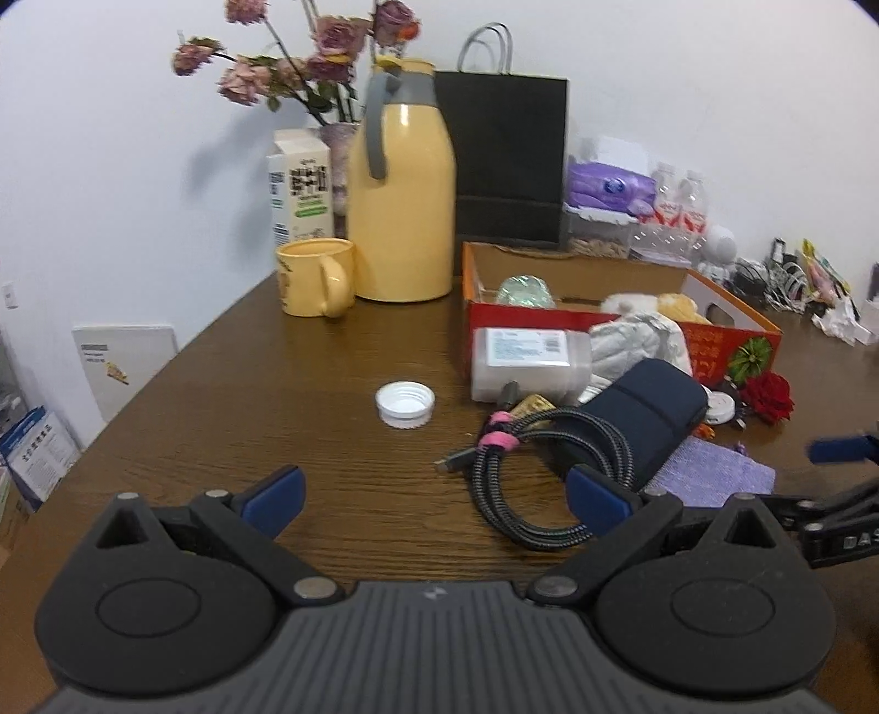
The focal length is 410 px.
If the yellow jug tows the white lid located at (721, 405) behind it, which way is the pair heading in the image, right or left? Left
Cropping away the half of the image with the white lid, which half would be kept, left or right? Left
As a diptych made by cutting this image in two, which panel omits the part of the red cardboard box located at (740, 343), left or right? Left
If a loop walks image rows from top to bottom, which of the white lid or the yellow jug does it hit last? The white lid
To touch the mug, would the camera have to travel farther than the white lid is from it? Yes
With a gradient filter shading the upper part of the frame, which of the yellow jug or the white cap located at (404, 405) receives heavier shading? The yellow jug
